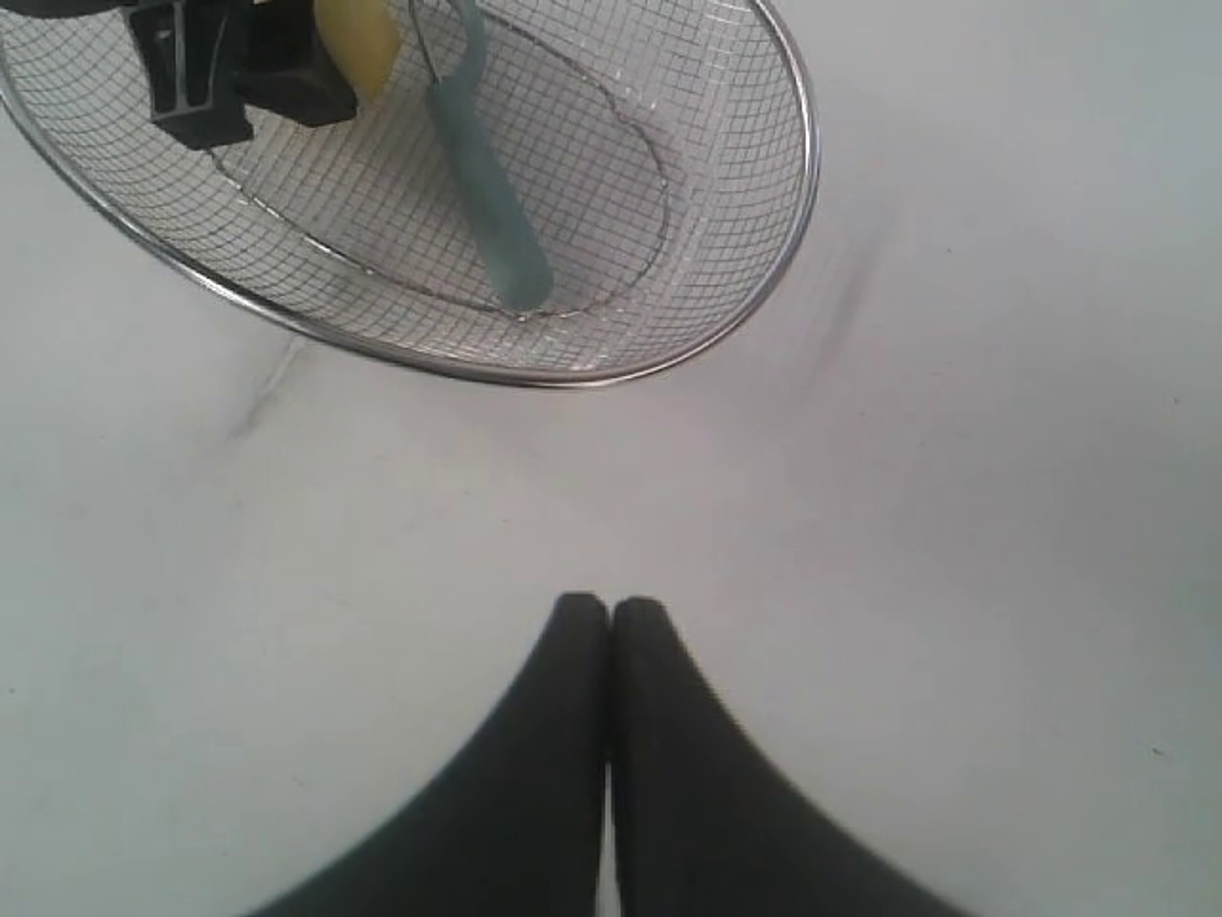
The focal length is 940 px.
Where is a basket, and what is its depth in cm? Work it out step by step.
Pixel: (808, 174)
Endpoints: (81, 194), (816, 194)
Size in pixels = 816 - 81 = 735 px
Real size: about 25.6 cm
Distance = focal length * real size / size in pixels = 940 * 25.6 / 735 = 32.7 cm
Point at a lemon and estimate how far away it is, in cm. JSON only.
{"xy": [354, 41], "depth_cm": 33.8}
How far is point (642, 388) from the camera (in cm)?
38.9
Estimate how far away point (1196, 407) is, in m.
0.410
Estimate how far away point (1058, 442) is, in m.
0.400
